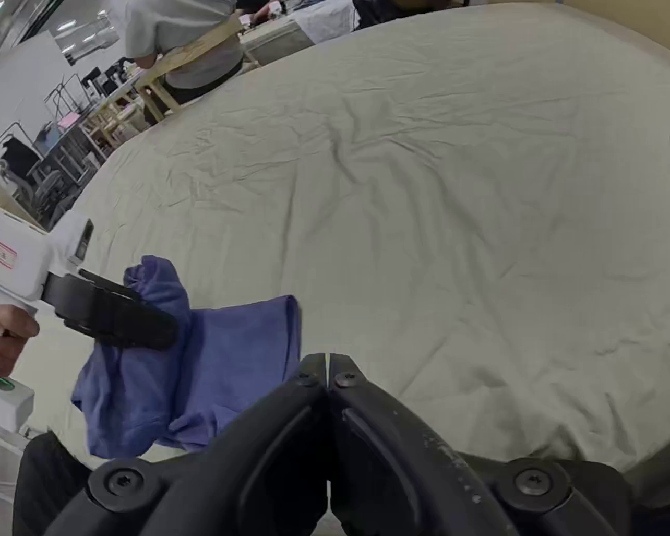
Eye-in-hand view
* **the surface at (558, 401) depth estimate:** 0.154 m
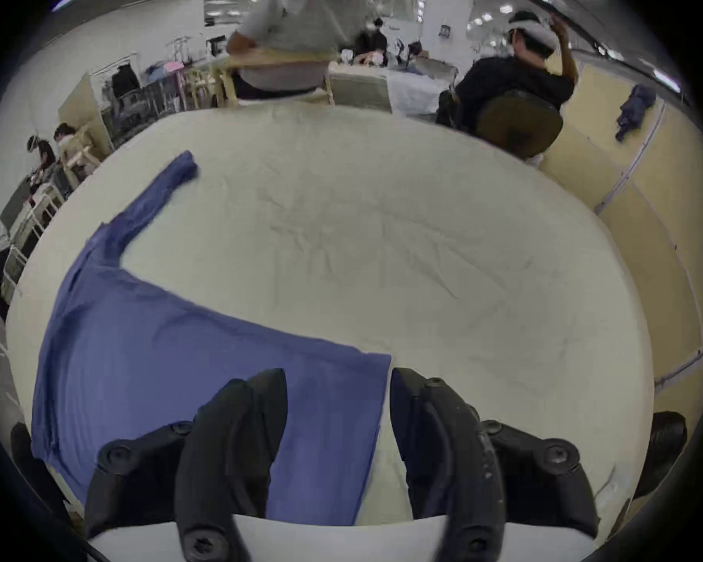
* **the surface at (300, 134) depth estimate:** 0.398 m
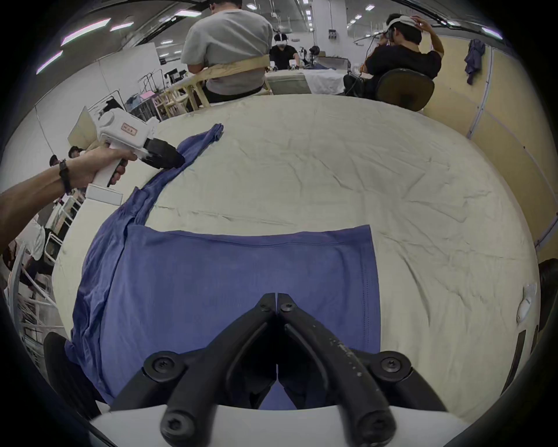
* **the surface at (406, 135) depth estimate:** 0.327 m
